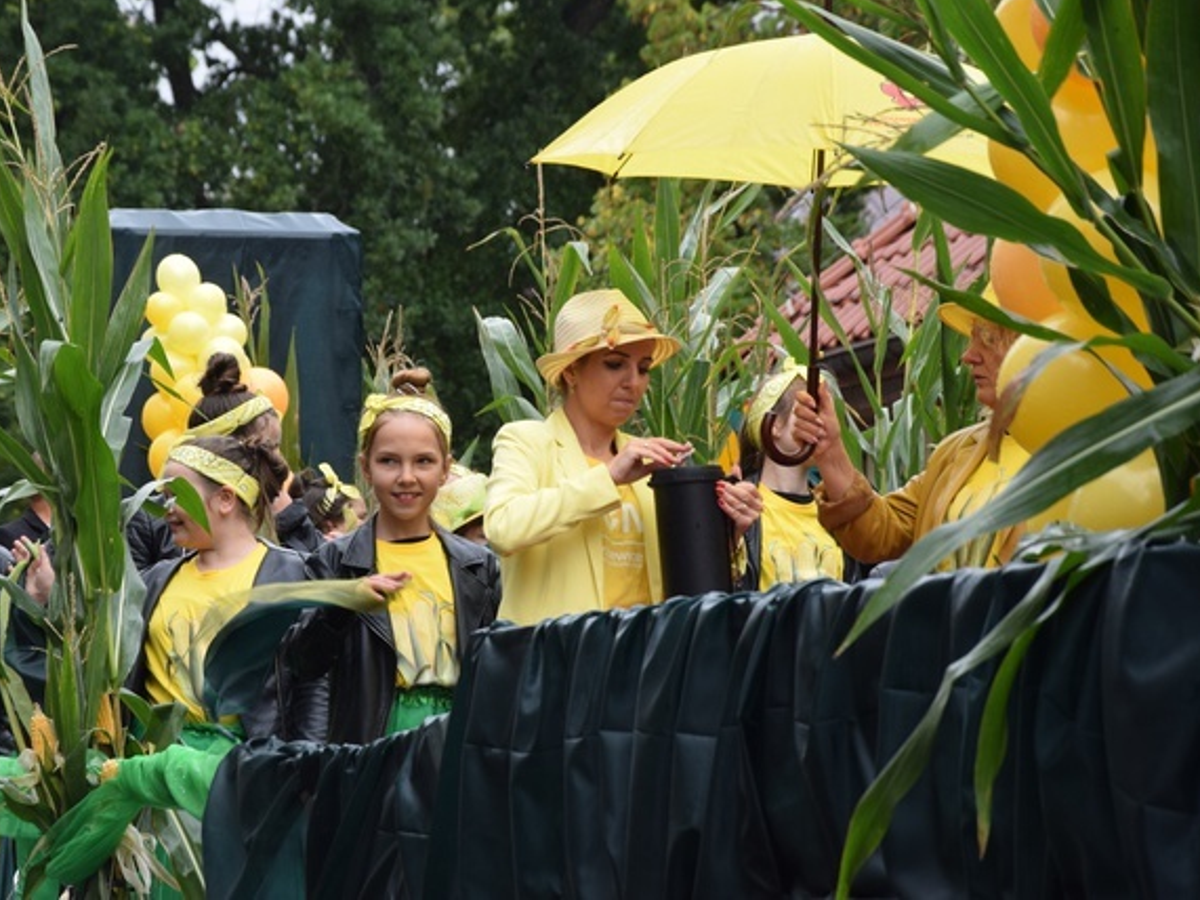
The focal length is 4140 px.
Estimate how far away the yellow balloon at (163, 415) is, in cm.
1574.0
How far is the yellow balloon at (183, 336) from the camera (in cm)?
1561.1
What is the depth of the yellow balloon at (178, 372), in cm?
1541.1
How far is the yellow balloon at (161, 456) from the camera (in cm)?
1499.3
